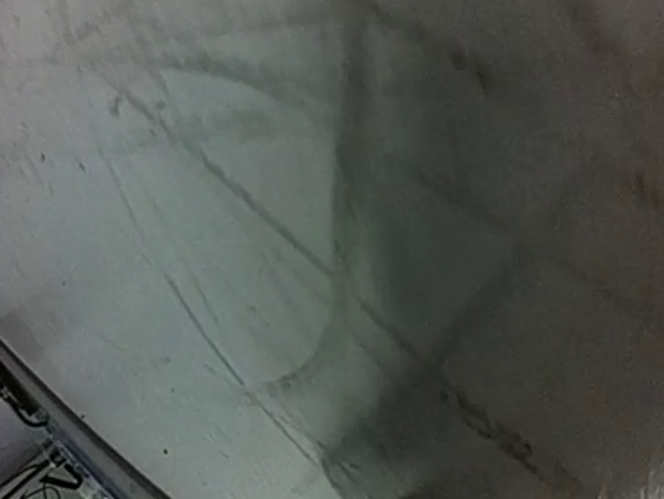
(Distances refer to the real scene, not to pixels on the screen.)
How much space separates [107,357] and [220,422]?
67mm

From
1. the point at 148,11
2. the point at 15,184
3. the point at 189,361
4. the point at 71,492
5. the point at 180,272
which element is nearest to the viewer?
the point at 148,11

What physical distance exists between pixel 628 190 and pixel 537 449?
0.035 metres

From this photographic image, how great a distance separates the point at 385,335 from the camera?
0.067m

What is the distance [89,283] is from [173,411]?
0.044m

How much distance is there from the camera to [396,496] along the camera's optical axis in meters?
0.094

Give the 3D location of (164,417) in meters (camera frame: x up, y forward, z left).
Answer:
(-0.050, 0.178, 0.050)

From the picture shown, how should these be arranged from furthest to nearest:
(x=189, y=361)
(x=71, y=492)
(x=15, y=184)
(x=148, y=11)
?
(x=71, y=492)
(x=15, y=184)
(x=189, y=361)
(x=148, y=11)

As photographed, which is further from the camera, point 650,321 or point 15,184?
point 15,184

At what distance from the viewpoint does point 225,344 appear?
4.10 inches

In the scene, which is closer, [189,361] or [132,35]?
[132,35]

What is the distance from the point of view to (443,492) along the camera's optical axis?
0.269ft

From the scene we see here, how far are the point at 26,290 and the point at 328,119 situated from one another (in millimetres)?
213

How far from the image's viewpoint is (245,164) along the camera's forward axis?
66mm

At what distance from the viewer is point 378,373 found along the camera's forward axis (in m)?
0.074

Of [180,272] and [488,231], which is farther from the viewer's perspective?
[180,272]

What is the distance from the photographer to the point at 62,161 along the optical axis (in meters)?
0.108

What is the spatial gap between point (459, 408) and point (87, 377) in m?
0.216

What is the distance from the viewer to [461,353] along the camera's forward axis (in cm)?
6.0

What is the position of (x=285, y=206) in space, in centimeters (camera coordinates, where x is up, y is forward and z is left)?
(0.5, 6.5, 0.5)

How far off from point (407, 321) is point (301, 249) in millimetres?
14

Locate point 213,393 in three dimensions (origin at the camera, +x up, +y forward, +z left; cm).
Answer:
(-3.0, 12.6, 2.5)

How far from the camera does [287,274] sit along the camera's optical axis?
0.243ft
